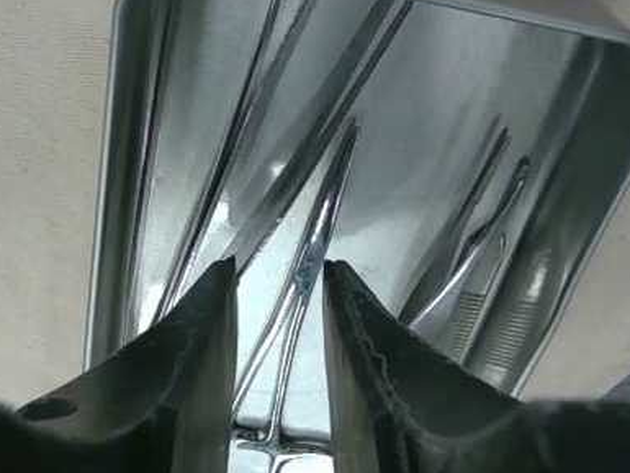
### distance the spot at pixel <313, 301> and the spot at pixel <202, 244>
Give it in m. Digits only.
0.03

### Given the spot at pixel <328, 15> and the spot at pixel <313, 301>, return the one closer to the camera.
spot at pixel <328, 15>

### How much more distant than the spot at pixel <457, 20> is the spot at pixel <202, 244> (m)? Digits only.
0.03

